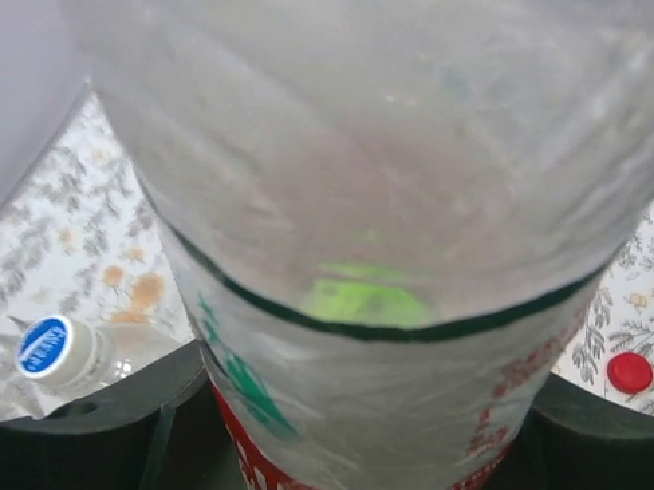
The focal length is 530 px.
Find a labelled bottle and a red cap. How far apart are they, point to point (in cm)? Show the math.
Labelled bottle: at (75, 359), depth ≈ 22.5 cm
Red cap: at (629, 370), depth ≈ 41.3 cm
Offset in the image plane ≈ 34.0 cm
Depth offset = 41.3 − 22.5 = 18.8 cm
Distance = √(offset in the image plane² + depth offset²) = √(34.0² + 18.8²) = 38.9 cm
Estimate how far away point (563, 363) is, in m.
0.426
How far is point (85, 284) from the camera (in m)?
0.478
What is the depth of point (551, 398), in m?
0.083
